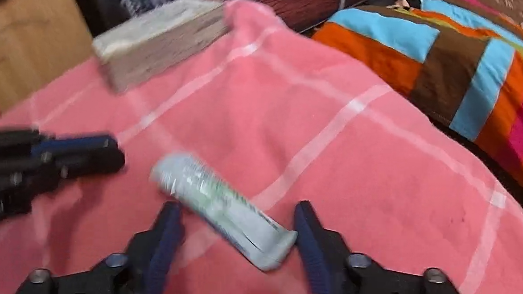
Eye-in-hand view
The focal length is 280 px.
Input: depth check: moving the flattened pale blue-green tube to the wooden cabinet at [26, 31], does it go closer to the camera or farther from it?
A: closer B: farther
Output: B
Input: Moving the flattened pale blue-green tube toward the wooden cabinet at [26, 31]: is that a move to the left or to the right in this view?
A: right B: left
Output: B
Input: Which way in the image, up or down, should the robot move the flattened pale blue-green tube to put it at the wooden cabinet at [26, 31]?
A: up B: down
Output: A
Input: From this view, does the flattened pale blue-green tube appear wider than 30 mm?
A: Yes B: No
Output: B
